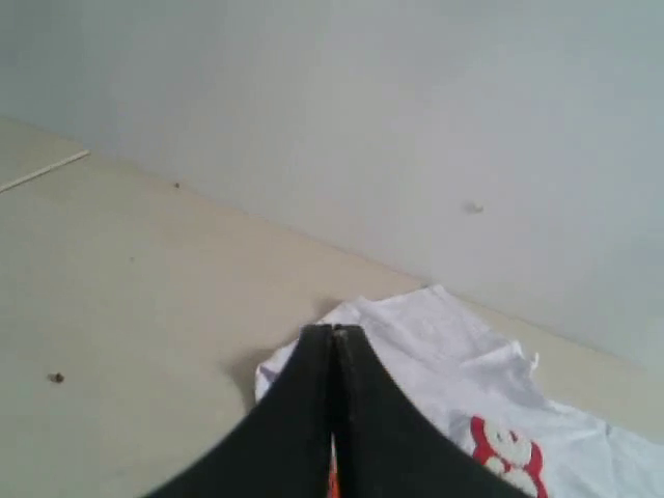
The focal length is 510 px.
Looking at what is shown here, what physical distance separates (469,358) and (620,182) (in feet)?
0.928

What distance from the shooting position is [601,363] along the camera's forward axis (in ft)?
2.247

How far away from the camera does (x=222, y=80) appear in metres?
0.622

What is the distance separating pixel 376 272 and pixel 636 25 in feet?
1.318

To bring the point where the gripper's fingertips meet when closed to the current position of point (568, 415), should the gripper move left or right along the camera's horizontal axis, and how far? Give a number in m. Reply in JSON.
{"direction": "right", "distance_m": 0.248}

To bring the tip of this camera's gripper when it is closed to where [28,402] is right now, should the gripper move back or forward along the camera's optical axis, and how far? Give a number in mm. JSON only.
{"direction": "forward", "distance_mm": 213}

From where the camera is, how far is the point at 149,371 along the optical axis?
1.283 feet

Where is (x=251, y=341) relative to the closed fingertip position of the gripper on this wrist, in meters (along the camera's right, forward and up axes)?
(-0.073, 0.344, -0.073)

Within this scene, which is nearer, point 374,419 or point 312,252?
point 374,419

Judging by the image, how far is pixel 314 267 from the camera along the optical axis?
0.636m

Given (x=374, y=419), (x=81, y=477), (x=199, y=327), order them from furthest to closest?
(x=199, y=327) → (x=81, y=477) → (x=374, y=419)

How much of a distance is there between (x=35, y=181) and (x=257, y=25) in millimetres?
305

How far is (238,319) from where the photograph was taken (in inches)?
19.17

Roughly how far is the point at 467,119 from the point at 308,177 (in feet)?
0.689

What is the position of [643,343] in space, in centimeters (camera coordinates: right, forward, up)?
(43.3, 71.3, -16.3)

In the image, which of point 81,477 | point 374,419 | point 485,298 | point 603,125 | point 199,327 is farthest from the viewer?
point 485,298

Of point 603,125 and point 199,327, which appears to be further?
point 603,125

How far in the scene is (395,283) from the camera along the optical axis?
67.4cm

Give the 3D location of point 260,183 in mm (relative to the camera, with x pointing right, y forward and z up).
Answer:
(-92, 680, 57)

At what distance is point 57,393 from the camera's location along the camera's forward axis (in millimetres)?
346

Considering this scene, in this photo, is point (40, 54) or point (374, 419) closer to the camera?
point (374, 419)

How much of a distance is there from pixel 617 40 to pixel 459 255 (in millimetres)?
306

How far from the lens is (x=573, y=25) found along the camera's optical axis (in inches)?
21.44

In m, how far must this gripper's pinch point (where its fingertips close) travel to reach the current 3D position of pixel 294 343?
0.359

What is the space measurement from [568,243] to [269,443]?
2.201ft

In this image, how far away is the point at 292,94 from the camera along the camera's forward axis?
24.41 inches

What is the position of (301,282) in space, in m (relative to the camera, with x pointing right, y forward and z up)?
(-0.033, 0.588, -0.065)
